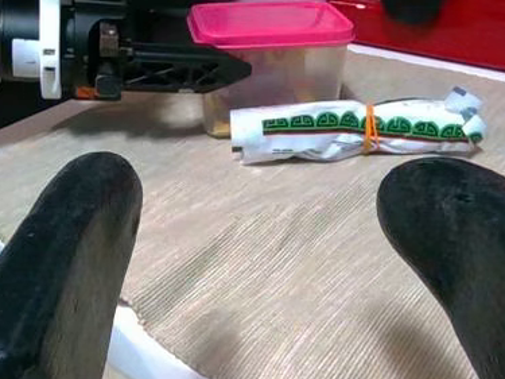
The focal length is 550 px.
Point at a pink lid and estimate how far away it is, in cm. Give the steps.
Pixel: (278, 23)
Opposite edges: (189, 27), (350, 22)
Size in the image = √((350 - 189)² + (27 - 22)²) = 161 px
Real size ≈ 9.3 cm
Distance = focal length · real size / size in the image = 550 · 9.3 / 161 = 31.8 cm
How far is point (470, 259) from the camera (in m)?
0.08
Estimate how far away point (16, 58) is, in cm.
28.8
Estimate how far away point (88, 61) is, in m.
0.29
